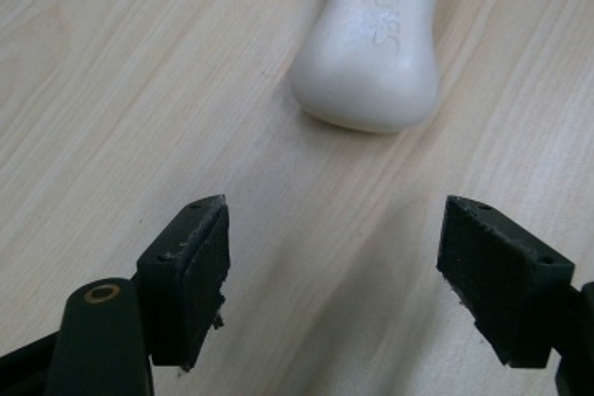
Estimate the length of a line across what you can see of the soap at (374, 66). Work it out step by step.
Physical span ≈ 5.1 cm
Edge pixels: (291, 66), (438, 66)
Span in the image = 438 − 291 = 147 px
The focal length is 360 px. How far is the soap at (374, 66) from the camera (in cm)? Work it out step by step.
Depth = focal length × physical span / span in the image = 360 × 5.1 / 147 = 12.5 cm
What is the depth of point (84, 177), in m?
0.15
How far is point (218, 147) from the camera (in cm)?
14.6
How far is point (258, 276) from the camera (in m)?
0.13
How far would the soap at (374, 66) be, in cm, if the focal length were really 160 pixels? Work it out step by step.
Depth = focal length × physical span / span in the image = 160 × 5.1 / 147 = 5.6 cm
